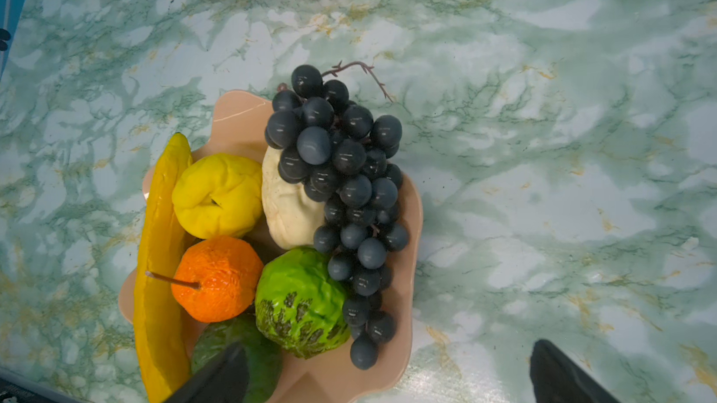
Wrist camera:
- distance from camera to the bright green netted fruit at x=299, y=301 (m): 0.183
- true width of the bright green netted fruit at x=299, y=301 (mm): 59
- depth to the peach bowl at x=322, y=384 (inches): 8.4
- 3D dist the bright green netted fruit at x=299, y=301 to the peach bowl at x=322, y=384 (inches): 2.9
